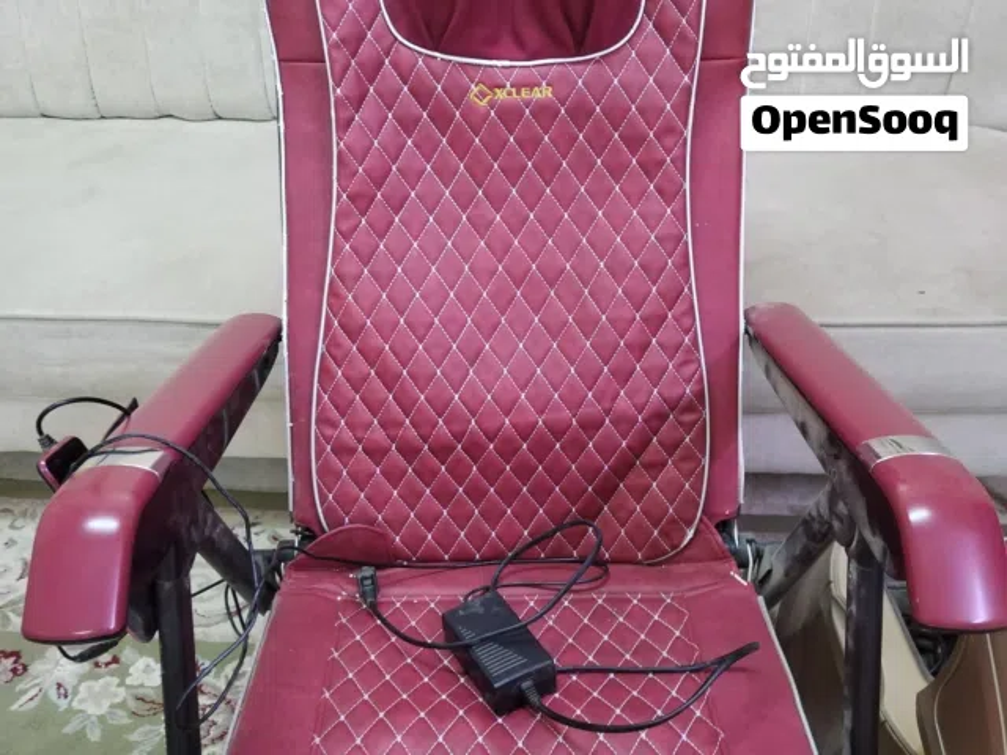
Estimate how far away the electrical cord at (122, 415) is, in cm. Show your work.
Edges: (34, 424), (138, 407)
Real size ≈ 8.1 cm
Apparent size = √((138 − 34)² + (424 − 407)²) = 105 px
Focal length ≈ 1010 px
Distance from the camera = focal length × real size / apparent size = 1010 × 8.1 / 105 = 77.9 cm
